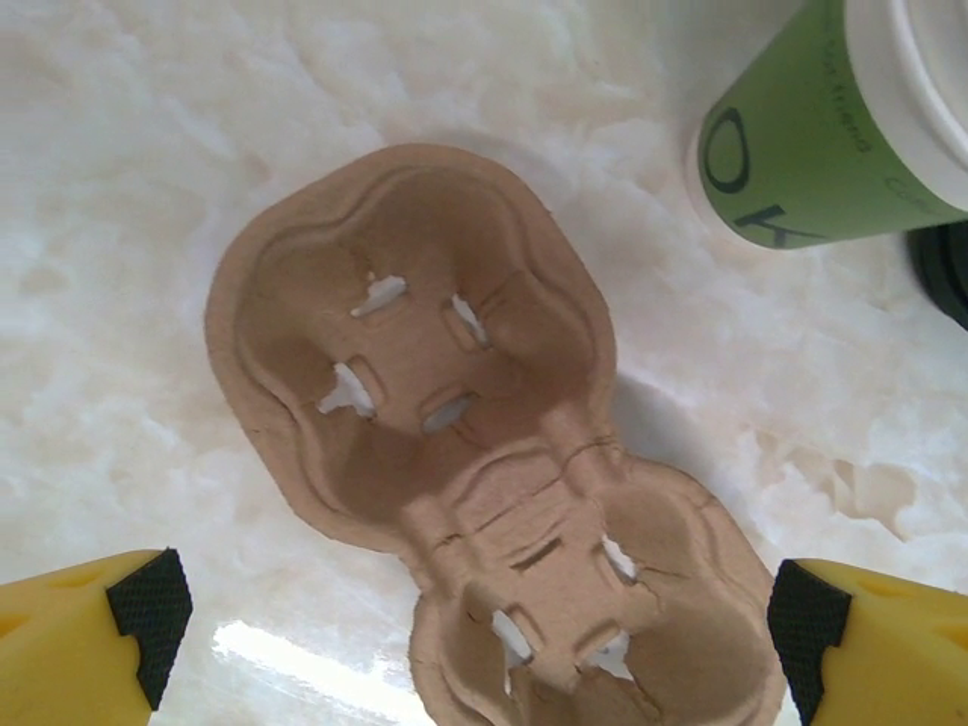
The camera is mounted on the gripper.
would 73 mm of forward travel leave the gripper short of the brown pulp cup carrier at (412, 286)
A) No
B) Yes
B) Yes
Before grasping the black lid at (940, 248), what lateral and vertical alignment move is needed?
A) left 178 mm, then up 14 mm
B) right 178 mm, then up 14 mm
B) right 178 mm, then up 14 mm
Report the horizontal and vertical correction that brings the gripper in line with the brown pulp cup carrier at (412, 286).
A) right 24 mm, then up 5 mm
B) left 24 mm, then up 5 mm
B) left 24 mm, then up 5 mm
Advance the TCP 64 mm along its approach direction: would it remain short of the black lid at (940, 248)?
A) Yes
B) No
A) Yes
